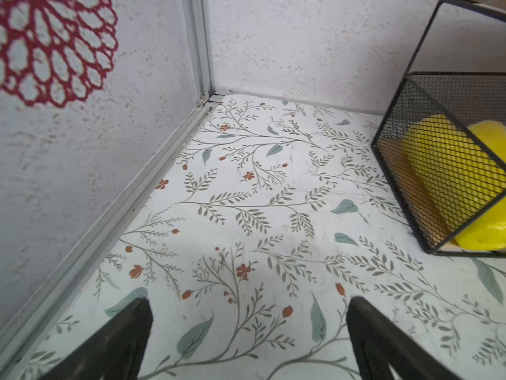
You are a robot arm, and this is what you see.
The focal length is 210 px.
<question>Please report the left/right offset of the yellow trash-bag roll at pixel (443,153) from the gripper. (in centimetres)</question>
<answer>17.3 cm right</answer>
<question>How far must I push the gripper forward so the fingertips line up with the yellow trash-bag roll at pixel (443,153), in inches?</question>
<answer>4.9 in</answer>
